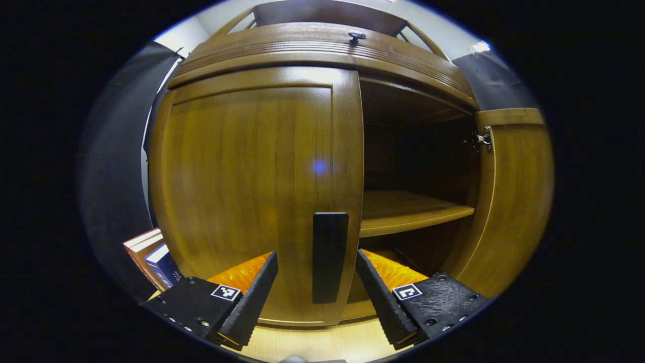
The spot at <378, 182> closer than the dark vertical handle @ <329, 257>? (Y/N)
N
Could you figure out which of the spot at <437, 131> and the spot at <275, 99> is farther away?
the spot at <437, 131>
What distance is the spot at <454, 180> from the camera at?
about 26cm
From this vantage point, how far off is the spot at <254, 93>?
about 13cm
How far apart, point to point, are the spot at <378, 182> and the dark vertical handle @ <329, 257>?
about 41cm
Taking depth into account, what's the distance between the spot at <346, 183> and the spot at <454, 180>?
about 29cm
